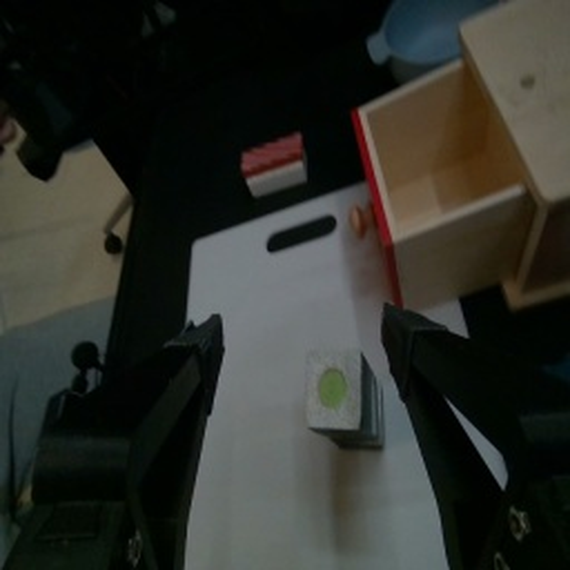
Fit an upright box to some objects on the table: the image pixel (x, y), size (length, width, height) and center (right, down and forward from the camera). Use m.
- red and white block: [274, 165]; [0.071, 0.031, 0.027]; [-0.010, -0.099, 0.396] m

